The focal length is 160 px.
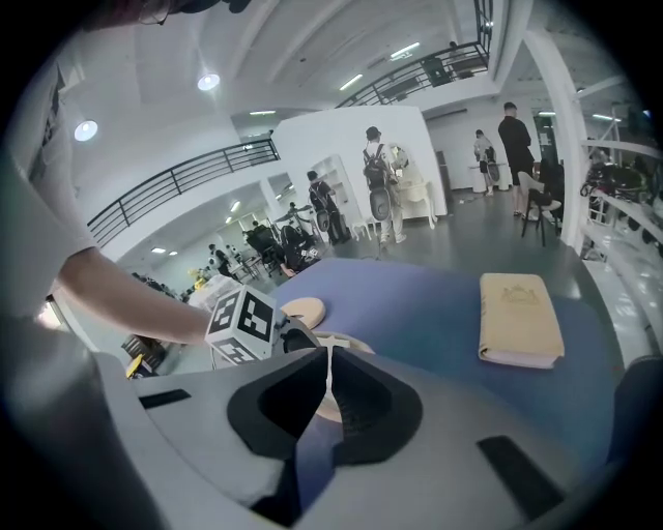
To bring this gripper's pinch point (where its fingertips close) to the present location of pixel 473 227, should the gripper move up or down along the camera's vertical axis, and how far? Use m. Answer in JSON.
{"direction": "up", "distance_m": 0.664}

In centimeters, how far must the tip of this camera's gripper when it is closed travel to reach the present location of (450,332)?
35.0

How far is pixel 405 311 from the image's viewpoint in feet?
1.337

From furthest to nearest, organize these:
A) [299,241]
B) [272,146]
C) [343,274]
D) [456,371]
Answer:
1. [272,146]
2. [299,241]
3. [343,274]
4. [456,371]

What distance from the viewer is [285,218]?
3.813 m

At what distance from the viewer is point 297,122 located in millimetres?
2929

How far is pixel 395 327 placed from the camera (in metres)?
0.376

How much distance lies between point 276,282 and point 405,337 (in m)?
2.992

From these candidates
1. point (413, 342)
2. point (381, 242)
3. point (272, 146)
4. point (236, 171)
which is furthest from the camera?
point (272, 146)

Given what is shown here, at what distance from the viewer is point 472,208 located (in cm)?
244.3

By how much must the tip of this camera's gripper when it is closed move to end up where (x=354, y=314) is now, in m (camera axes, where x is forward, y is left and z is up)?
(0.370, -0.080, -0.100)

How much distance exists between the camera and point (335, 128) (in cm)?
264.9

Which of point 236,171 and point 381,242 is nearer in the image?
point 381,242

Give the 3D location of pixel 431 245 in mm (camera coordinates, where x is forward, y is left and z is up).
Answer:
(1990, -1419, 287)

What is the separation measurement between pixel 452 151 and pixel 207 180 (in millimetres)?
6593

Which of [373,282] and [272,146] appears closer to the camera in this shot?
[373,282]

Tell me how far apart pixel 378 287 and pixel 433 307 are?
0.209m

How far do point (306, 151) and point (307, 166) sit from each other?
1.214 ft

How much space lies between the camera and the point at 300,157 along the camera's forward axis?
139.68 inches

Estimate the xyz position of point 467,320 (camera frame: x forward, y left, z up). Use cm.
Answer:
(29.2, -32.5, -13.0)

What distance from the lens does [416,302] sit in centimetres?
41.5

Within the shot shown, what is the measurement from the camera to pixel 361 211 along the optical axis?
358.5 cm

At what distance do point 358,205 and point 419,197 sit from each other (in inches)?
58.87

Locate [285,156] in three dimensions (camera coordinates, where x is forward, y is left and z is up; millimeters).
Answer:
(3791, 1310, 3095)

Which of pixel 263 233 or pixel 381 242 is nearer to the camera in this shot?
pixel 381 242

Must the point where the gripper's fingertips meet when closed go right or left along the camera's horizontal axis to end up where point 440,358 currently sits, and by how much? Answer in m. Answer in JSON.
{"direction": "right", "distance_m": 0.234}

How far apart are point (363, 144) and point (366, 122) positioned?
1.403ft
